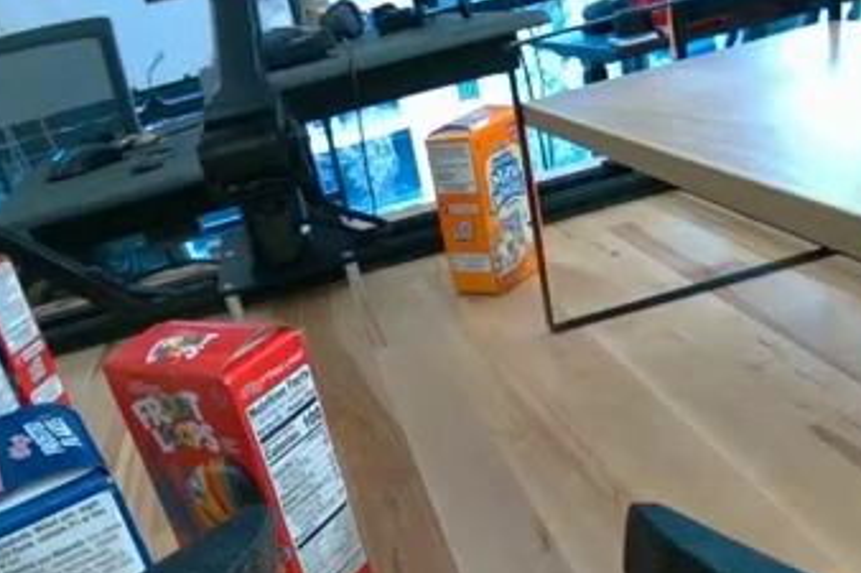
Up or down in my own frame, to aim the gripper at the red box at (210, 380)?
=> Move down.
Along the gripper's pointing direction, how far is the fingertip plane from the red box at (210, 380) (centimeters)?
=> 17.7 cm from the fingertips.
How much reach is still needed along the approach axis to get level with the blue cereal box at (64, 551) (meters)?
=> Estimated 0.111 m.
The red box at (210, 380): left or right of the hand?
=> Left, that's it.
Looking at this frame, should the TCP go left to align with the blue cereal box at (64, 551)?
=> yes
